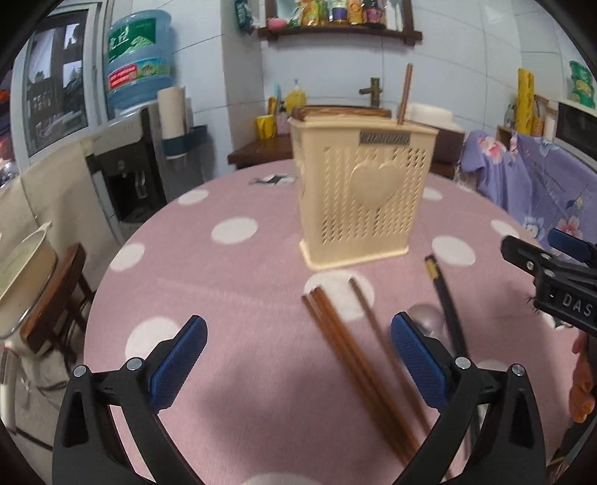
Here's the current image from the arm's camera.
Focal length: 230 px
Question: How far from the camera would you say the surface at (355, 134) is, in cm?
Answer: 16.7 centimetres

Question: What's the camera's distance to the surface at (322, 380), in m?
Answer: 0.157 metres

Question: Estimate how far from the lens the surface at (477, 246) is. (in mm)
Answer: 275 millimetres

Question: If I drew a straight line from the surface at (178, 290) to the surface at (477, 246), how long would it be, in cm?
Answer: 42.1 centimetres

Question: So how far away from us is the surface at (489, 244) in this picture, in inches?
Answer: 10.9 inches

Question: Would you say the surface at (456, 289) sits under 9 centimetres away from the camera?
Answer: no

